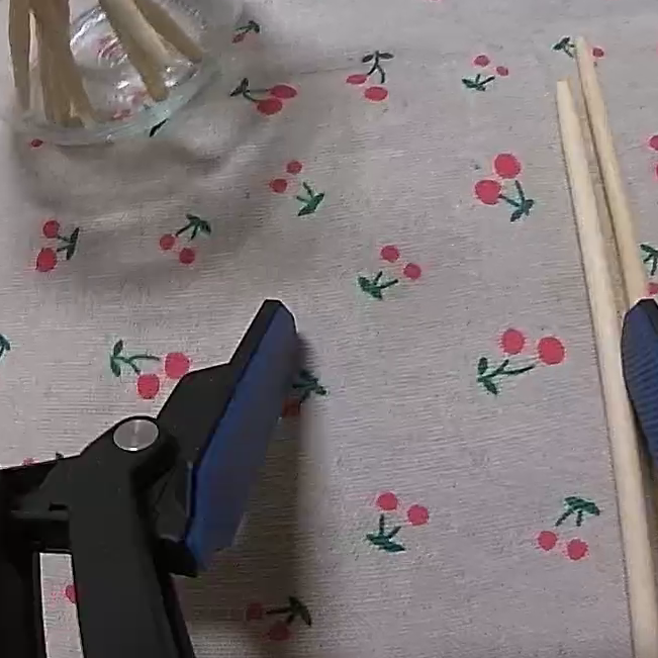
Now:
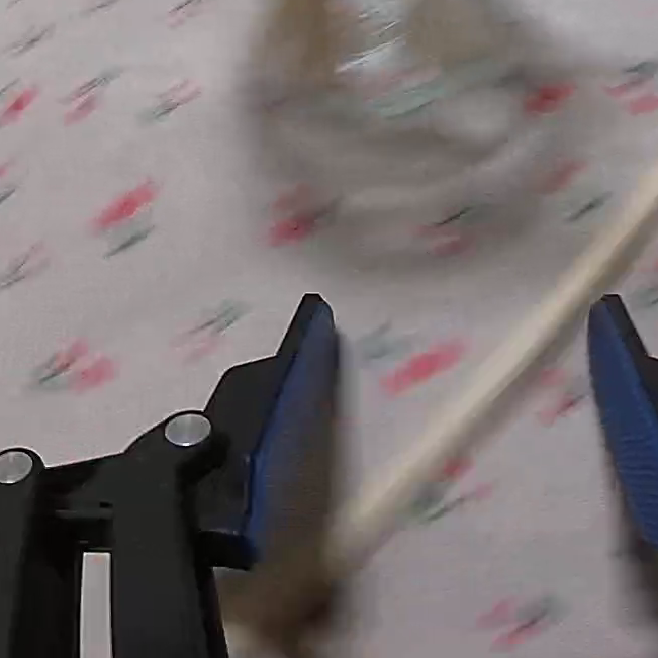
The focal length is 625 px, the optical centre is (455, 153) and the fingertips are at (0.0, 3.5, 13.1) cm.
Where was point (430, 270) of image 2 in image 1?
[167, 281]
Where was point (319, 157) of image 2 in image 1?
[72, 186]
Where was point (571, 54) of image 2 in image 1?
[302, 52]
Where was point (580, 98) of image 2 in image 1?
[307, 95]
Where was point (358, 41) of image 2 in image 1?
[103, 72]
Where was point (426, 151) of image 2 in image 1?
[165, 166]
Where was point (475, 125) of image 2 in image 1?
[205, 137]
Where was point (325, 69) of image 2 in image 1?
[68, 102]
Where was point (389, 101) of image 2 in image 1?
[128, 124]
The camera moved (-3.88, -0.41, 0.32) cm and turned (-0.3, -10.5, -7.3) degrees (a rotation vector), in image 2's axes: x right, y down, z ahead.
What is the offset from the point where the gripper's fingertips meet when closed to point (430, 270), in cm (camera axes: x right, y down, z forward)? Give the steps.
Match in image 1: (167, 281)
Lens distortion: too large to triangulate
Depth ~ 13.5 cm
Right of the camera = (x - centre x) * depth / focal length = (430 - 455) * 13.5 / 625 = -0.5 cm
Down from the camera = (y - centre y) * depth / focal length = (270 - 153) * 13.5 / 625 = 2.5 cm
Offset = (right, down, depth) - fingertips = (-0.5, 2.5, 13.5) - (0.0, 3.5, 13.1) = (-0.5, -1.0, 0.4) cm
Would closing now pinch that exact spot? maybe
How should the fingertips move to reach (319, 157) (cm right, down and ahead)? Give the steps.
Match in image 1: (72, 186)
Lens distortion: too large to triangulate
Depth ~ 15.1 cm
Right of the camera = (x - centre x) * depth / focal length = (319 - 455) * 15.1 / 625 = -3.3 cm
Down from the camera = (y - centre y) * depth / focal length = (157 - 153) * 15.1 / 625 = 0.1 cm
Offset = (right, down, depth) - fingertips = (-3.3, 0.1, 15.1) - (0.0, 3.5, 13.1) = (-3.3, -3.4, 2.0) cm
Would closing now pinch that exact spot? no
